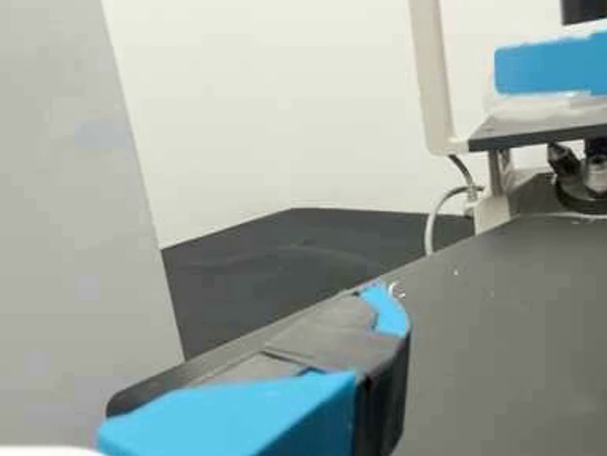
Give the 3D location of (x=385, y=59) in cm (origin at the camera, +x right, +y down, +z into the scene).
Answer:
(12.2, -25.3, 107.2)

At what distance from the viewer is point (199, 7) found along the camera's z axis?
3.873ft

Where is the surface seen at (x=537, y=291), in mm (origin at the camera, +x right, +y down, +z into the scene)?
(125, 34, 387)

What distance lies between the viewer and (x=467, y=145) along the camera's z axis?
0.607 meters

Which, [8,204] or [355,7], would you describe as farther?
[355,7]

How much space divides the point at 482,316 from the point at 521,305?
2.3cm

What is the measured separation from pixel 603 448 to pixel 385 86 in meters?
0.893

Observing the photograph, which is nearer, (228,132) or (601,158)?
(601,158)

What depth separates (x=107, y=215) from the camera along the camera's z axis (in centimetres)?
36.4

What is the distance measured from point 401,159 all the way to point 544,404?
2.799 feet

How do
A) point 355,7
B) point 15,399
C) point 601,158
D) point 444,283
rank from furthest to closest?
point 355,7 > point 601,158 > point 444,283 > point 15,399

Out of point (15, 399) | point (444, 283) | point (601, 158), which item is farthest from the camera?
point (601, 158)

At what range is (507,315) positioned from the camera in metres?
0.360

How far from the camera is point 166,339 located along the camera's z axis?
392 mm

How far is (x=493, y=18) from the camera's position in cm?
90.4

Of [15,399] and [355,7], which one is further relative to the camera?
[355,7]

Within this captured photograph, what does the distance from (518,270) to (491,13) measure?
57.2 cm

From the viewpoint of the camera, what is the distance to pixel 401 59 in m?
1.052

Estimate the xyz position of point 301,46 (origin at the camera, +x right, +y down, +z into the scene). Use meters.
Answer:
(-0.004, -0.301, 1.179)

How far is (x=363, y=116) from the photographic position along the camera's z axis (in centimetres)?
113.1

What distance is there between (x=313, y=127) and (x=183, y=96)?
0.740 feet

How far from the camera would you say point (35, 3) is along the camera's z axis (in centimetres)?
33.7

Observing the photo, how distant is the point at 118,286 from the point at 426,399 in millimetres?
171
